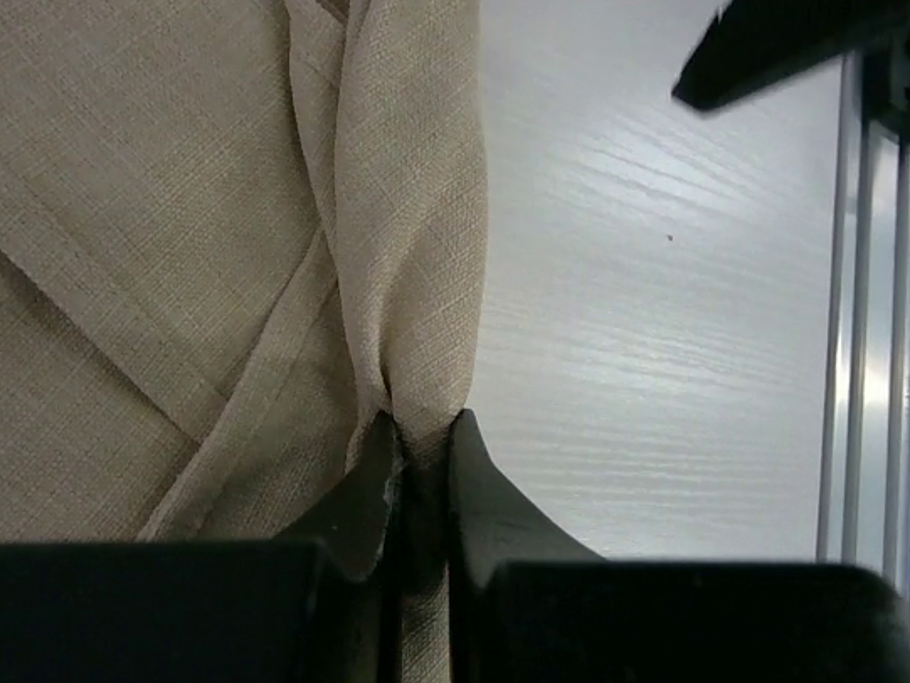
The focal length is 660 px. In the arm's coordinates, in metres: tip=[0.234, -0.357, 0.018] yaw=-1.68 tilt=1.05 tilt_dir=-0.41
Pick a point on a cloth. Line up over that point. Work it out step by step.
Cloth: pixel (185, 160)
Where the gripper would land: (425, 426)
Offset right in the picture ≈ -0.052 m
Offset up in the picture ≈ 0.056 m
Picture right, in the arm's axes = (cos(yaw), sin(yaw)) = (cos(-1.68), sin(-1.68)) = (-0.109, -0.994)
Picture up, in the arm's axes = (-sin(yaw), cos(yaw)) = (0.994, -0.109)
Move = offset right × picture right + offset up × picture up = -0.052 × (-0.109, -0.994) + 0.056 × (0.994, -0.109) = (0.061, 0.046) m
Target = tip + move = (0.234, -0.357) + (0.061, 0.046) = (0.295, -0.311) m
Length of the move = √(0.061² + 0.046²) = 0.076 m
Already lined up (within 0.02 m)? 0.076 ≥ 0.02, so no
